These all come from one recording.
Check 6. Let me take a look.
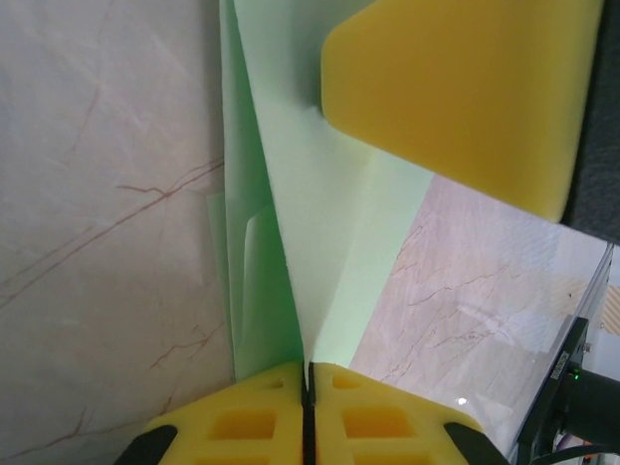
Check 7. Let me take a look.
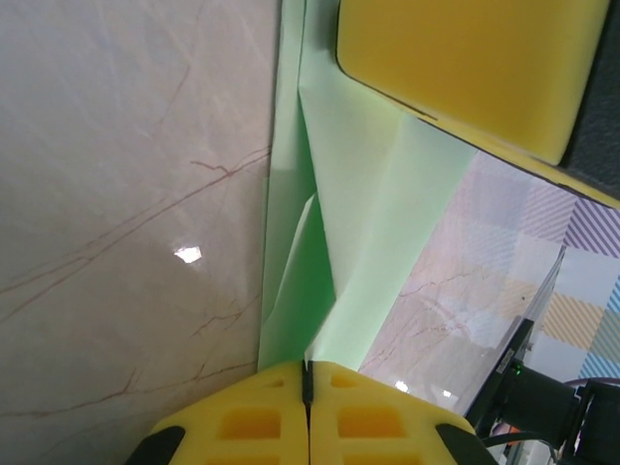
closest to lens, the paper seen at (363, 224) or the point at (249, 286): point at (249, 286)
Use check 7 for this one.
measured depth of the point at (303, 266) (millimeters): 90
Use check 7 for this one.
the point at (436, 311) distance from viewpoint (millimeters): 182
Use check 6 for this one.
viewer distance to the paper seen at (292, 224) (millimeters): 87
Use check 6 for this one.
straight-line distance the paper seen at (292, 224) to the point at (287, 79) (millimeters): 30
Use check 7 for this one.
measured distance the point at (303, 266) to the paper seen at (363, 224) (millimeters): 24
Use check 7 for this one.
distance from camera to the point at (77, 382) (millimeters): 56
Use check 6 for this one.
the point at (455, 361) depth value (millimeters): 176
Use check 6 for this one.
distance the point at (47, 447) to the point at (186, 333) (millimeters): 26
